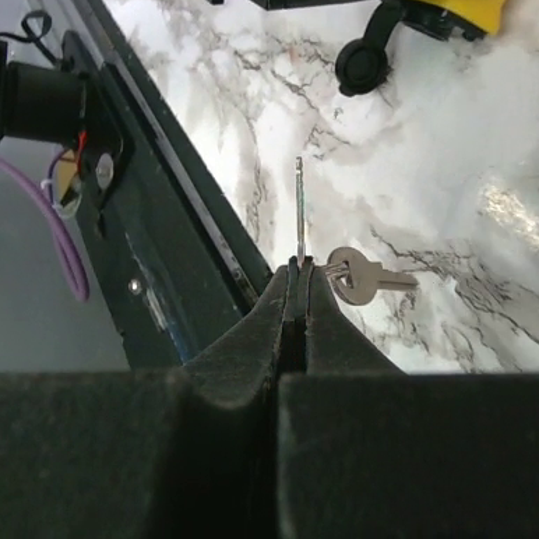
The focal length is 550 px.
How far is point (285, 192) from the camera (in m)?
0.278
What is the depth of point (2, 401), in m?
0.033
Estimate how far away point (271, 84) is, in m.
0.292
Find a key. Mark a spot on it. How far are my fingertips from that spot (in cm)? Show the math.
Where the fingertips would meet: at (302, 280), depth ≈ 14.9 cm
Key: at (356, 282), depth ≈ 15.6 cm
Forward = object depth - fingertip depth = 15.6 - 14.9 = 0.7 cm
Right of the fingertips ≈ 1.5 cm
Down from the fingertips ≈ 0.2 cm
Straight-line distance = √(forward² + right² + down²) = √(0.7² + 1.5² + 0.2²) = 1.7 cm
